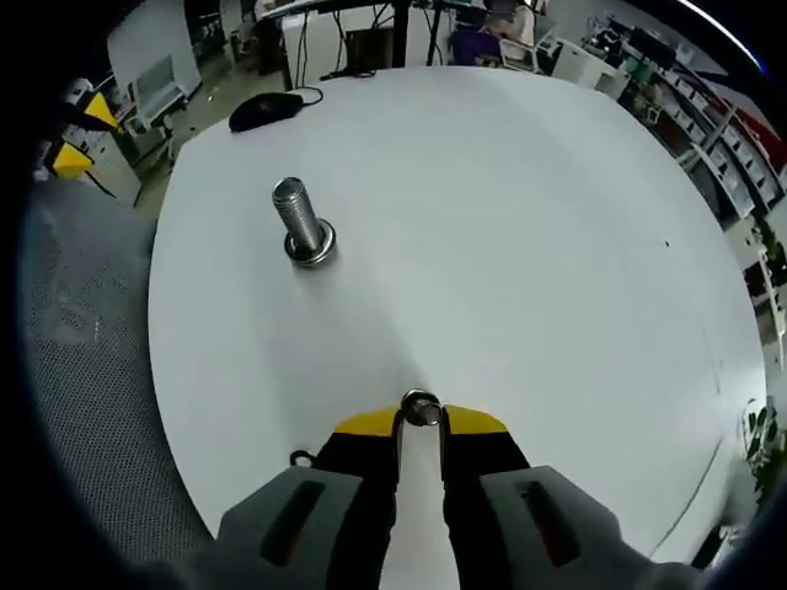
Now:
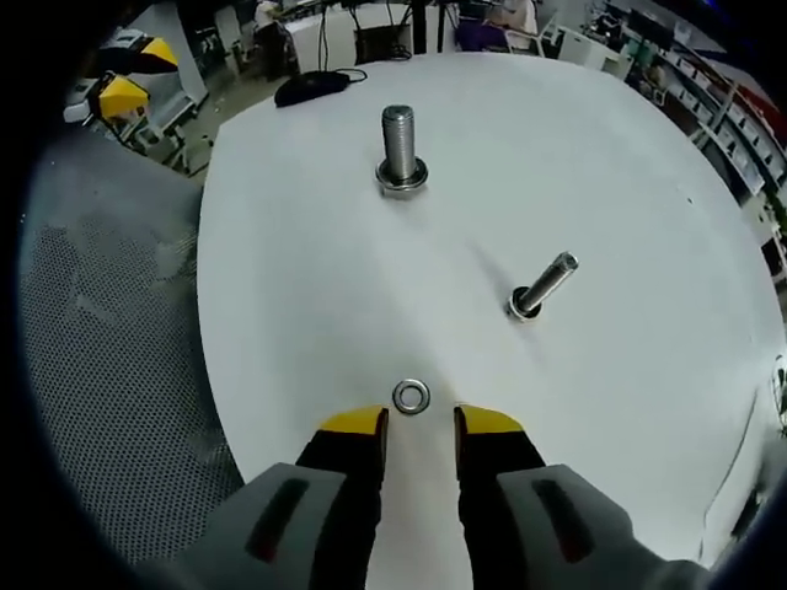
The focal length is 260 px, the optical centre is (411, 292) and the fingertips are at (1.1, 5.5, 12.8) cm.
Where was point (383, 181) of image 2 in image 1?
[291, 251]
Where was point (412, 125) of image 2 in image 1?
[309, 201]
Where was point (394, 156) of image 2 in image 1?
[296, 230]
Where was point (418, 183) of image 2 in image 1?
[322, 254]
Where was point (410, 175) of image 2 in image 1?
[316, 245]
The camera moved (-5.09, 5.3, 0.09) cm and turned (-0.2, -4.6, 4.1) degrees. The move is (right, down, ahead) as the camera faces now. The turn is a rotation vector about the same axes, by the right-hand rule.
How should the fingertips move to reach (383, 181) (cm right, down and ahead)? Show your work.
Match in image 1: (291, 251)
Lens distortion: small
Without the rotation = (291, 251) rotated by (0.2, 4.6, -4.1) degrees = (313, 259)
Parallax in y = 259 - 181 = 78 px
Pixels from centre = 259 - 292 = -33 px
Depth = (focal length × move down - pixels from centre × move ahead) / parallax = (260 × 5.3 - (-33) × 0.09) / 78 = (1378 - (-2.97)) / 78 = 1380.97 / 78 = 17.7 cm
Right of the camera ≈ -2.1 cm
Down from the camera ≈ -8.2 cm
From the fingertips = (right, down, depth) - fingertips = (-2.1, -8.2, 17.7) - (1.1, 5.5, 12.8) = (-3.2, -13.7, 4.9) cm
If I closed now, would that point be between the fingertips? no
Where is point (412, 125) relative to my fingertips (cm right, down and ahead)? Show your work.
Match in image 1: (309, 201)
Lens distortion: too large to triangulate
Estimated depth ≈ 13.3 cm
Right of the camera ≈ 0.1 cm
Down from the camera ≈ -10.0 cm
From the fingertips = (right, down, depth) - fingertips = (0.1, -10.0, 13.3) - (1.1, 5.5, 12.8) = (-1.0, -15.5, 0.5) cm
If I closed now, would that point be between the fingertips? no
